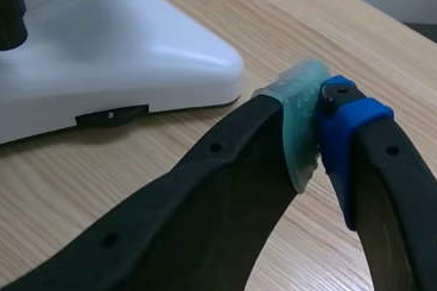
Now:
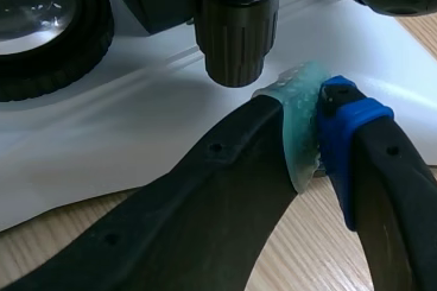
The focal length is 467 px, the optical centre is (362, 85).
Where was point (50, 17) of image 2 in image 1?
out of view
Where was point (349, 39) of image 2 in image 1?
[120, 17]
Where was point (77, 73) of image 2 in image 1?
out of view
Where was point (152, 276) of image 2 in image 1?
on the gripper
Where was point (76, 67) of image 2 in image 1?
out of view
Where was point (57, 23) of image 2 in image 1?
out of view
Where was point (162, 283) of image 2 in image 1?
on the gripper
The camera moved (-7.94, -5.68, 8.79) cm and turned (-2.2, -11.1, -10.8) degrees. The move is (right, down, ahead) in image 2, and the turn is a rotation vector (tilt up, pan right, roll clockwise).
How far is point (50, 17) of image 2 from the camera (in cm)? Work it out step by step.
In image 1: out of view, so can't triangulate
Depth ≈ 17.3 cm
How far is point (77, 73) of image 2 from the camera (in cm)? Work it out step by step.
In image 1: out of view, so can't triangulate
Depth ≈ 17.4 cm
